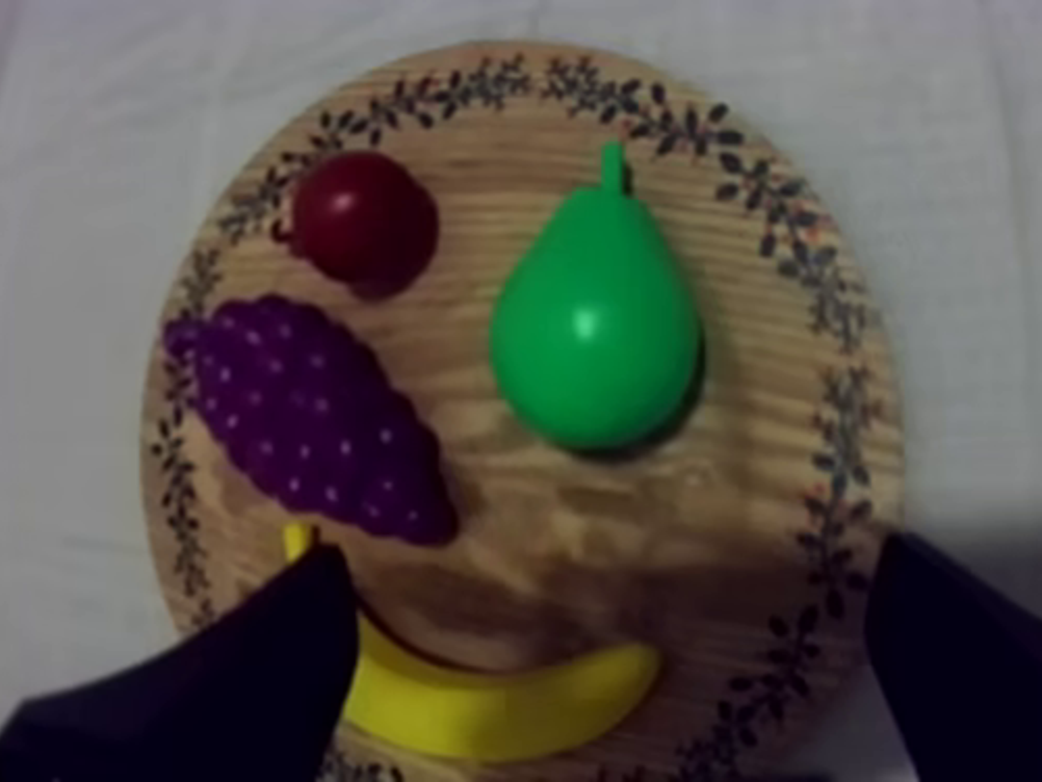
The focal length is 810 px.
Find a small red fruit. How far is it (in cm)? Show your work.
Location: (365, 215)
Endpoints: (328, 276), (400, 167)
Size in pixels = sqrt((400 - 328)^2 + (276 - 167)^2) = 131 px
Real size ≈ 4.9 cm
Depth = focal length * real size / size in pixels = 810 * 4.9 / 131 = 30.3 cm
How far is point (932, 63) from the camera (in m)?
0.27
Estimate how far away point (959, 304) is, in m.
0.26
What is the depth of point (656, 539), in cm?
28.2
